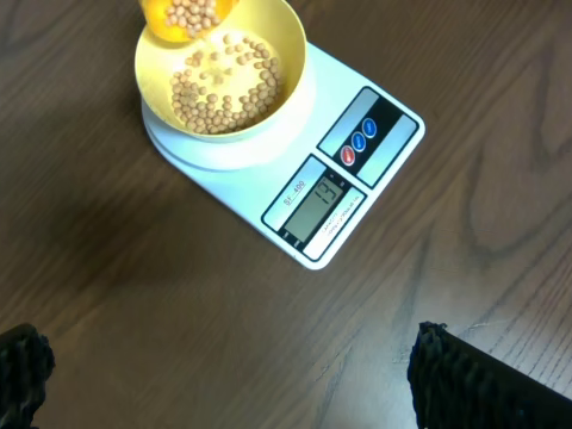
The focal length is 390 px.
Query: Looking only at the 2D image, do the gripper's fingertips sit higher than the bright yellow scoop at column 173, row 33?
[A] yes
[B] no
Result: B
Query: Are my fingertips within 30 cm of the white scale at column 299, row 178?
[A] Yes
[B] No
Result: A
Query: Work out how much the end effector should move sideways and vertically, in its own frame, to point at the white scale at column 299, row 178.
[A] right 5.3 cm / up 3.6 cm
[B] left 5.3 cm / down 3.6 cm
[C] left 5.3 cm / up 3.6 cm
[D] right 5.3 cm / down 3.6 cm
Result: D
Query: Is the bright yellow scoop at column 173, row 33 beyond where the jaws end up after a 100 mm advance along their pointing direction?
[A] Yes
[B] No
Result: A
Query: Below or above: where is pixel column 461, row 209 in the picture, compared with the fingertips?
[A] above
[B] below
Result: A
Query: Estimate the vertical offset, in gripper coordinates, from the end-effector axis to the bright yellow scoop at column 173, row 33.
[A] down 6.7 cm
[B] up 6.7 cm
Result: B
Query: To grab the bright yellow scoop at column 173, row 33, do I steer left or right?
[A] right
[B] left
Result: B
